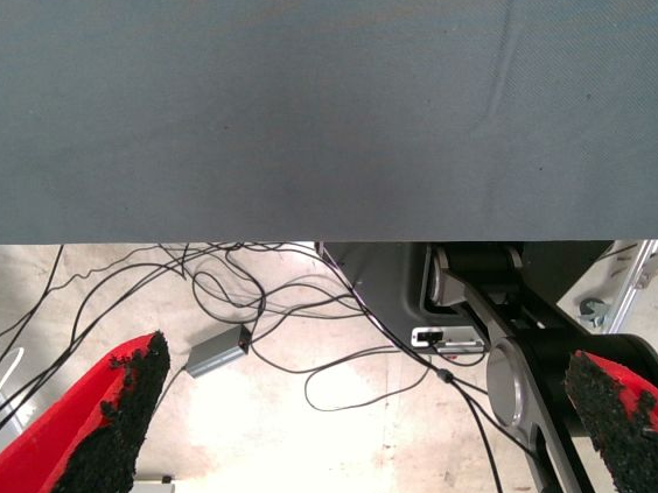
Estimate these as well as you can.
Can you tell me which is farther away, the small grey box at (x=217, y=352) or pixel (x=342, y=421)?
pixel (x=342, y=421)

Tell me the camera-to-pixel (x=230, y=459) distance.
6.1 ft

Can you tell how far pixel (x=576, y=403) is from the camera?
0.3 ft

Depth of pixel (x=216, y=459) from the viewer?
6.1 ft

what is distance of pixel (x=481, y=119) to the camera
0.7 ft

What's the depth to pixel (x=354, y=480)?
6.4 ft

